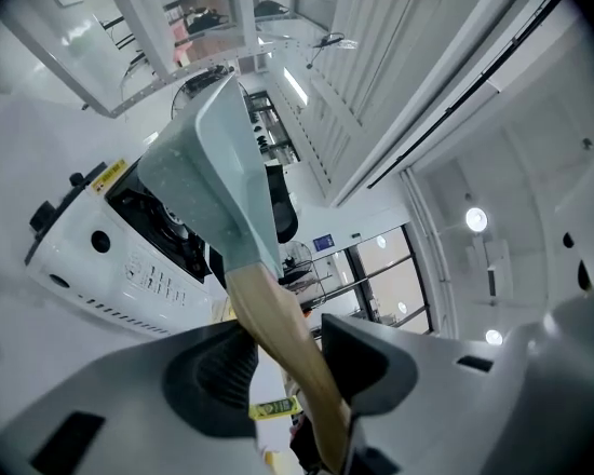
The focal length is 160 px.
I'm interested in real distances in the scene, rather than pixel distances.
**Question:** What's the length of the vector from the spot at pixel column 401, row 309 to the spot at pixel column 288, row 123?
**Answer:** approximately 586 cm

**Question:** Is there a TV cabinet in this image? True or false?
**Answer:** false

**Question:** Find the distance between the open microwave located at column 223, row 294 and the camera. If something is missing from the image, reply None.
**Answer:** None

